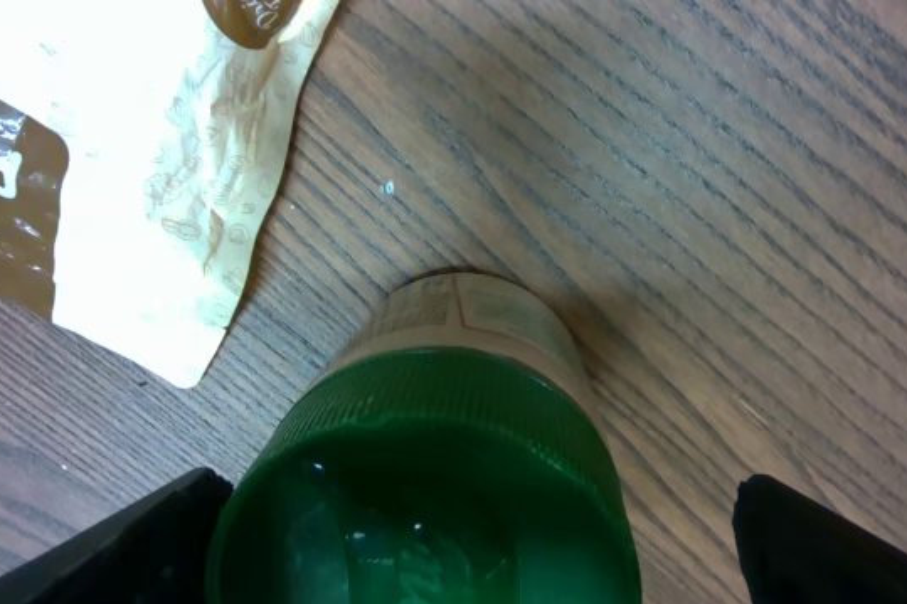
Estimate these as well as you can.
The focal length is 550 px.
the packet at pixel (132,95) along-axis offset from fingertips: 5.3 centimetres
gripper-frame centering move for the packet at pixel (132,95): 7.9 centimetres left; 6.3 centimetres up
